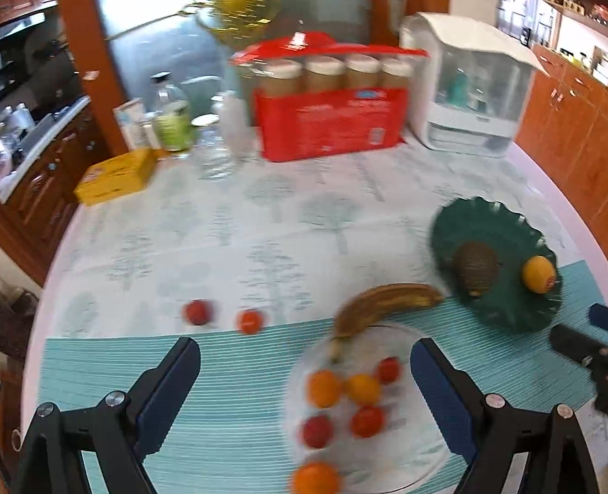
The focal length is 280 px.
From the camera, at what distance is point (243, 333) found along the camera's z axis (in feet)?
0.992

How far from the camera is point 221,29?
45.2cm

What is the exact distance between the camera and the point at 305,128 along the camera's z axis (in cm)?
45.8

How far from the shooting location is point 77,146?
1.242 m

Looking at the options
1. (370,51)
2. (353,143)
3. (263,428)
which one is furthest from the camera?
(353,143)

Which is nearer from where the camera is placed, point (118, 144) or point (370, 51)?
point (370, 51)

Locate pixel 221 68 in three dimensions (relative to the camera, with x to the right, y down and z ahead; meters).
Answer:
(-0.188, -0.417, 0.536)

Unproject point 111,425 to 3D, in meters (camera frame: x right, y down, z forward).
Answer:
(-0.054, 0.048, 0.052)

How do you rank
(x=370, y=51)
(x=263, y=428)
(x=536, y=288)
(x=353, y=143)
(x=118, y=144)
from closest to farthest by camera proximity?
1. (x=263, y=428)
2. (x=536, y=288)
3. (x=370, y=51)
4. (x=353, y=143)
5. (x=118, y=144)

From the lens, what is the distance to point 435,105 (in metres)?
0.447

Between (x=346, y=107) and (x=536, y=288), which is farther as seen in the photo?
(x=346, y=107)

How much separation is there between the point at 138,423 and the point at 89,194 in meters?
0.624

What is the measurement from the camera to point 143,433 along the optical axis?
57mm

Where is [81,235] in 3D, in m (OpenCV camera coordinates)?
(-0.452, -0.032, 0.440)

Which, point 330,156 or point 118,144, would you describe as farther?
point 118,144

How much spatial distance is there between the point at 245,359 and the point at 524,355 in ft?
1.175

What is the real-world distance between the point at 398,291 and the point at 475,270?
0.104 meters

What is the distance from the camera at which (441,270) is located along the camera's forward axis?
12.81 inches

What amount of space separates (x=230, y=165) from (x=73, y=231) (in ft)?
1.234

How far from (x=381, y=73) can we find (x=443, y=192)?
239 millimetres

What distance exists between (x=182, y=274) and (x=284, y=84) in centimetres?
32.3

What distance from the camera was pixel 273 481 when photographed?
207mm

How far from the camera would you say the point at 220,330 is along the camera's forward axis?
1.037 feet
